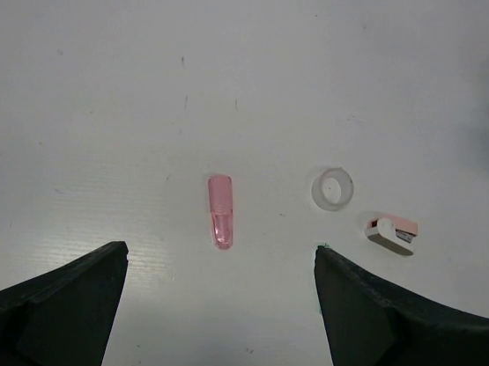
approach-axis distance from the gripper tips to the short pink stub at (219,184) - 8in.
